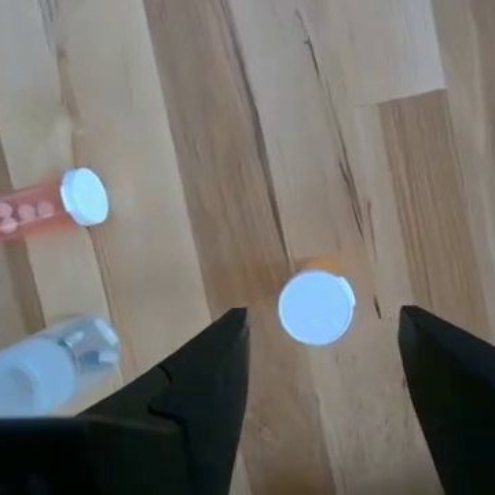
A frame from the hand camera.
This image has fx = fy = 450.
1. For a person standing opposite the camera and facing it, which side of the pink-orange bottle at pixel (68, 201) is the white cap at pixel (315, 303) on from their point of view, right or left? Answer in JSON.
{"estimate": "left"}
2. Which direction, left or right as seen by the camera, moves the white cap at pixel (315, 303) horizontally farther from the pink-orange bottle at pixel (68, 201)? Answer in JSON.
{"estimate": "right"}
